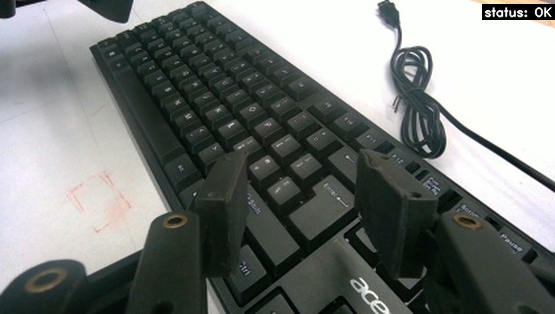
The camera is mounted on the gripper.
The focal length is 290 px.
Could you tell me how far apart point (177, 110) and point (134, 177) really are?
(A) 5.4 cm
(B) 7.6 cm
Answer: A
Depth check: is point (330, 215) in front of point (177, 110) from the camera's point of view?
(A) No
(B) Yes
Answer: B
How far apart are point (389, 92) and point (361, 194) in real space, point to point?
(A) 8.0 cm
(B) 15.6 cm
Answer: B
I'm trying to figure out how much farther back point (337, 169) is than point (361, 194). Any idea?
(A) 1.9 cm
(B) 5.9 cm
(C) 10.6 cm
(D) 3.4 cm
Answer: B
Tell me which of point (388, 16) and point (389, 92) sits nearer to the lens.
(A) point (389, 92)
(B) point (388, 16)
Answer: A
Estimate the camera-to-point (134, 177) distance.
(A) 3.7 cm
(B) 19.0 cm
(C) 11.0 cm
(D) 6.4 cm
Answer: B
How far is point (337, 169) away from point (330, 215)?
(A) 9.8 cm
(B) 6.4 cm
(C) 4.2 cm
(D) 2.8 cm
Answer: D
